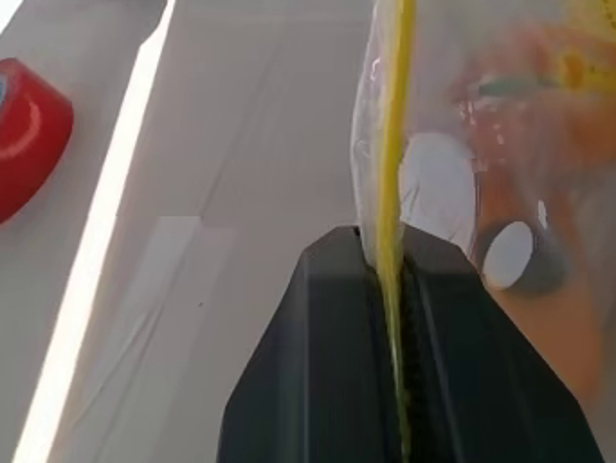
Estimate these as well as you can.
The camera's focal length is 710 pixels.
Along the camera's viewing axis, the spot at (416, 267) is 7.7 cm out.
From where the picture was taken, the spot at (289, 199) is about 30.4 cm away.
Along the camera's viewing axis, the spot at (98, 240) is 37.9 cm out.
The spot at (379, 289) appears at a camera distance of 7.8 cm.
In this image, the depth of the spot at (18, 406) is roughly 34.3 cm.
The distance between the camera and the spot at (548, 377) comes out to 6.7 cm.
